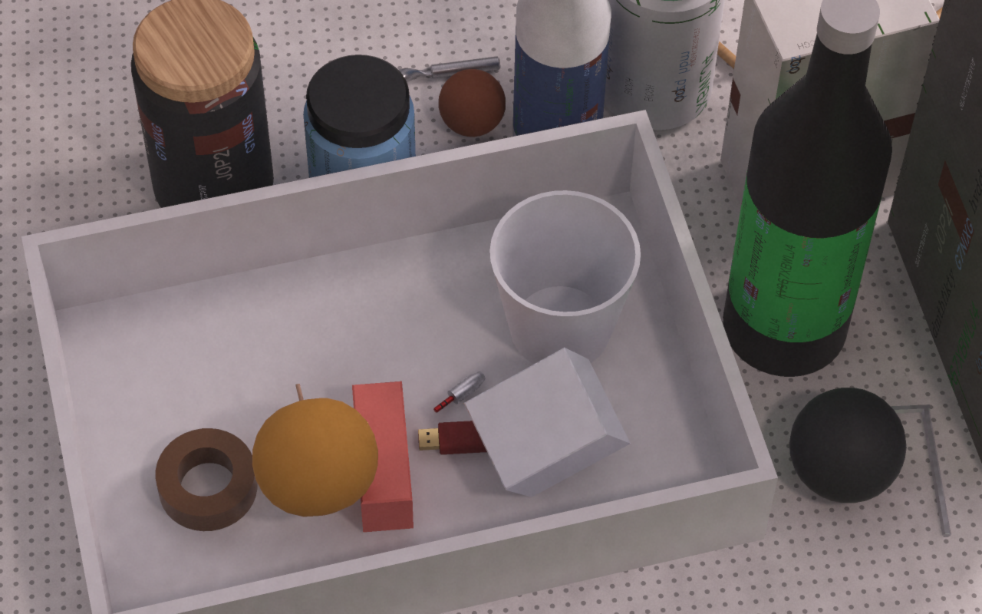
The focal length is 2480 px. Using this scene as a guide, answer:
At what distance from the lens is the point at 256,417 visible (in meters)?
1.47

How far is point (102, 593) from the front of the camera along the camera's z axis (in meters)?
1.33

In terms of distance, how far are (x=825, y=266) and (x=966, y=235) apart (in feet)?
0.28

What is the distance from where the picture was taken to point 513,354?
1.49 metres

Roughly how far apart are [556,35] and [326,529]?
318 millimetres

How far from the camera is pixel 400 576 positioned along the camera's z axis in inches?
53.20

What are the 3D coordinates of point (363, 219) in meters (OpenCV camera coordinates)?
(-0.078, -0.053, 1.508)

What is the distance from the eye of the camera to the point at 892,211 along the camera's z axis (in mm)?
1535

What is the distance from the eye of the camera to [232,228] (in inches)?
58.29

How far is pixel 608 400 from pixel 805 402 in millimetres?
128

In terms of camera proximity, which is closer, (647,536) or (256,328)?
(647,536)

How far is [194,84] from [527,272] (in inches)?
9.12

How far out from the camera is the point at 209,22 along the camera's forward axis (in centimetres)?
144.3

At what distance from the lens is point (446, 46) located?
1621mm

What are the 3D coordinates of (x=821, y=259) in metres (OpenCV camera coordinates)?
(0.184, -0.027, 1.380)

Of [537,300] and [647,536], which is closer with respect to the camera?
[647,536]
